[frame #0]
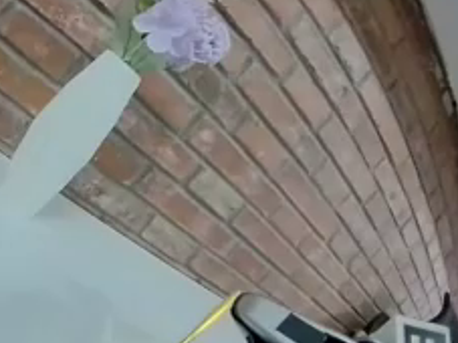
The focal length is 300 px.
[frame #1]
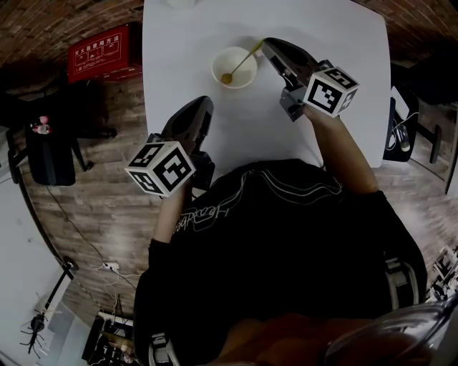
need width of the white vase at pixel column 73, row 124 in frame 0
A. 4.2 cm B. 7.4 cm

B.

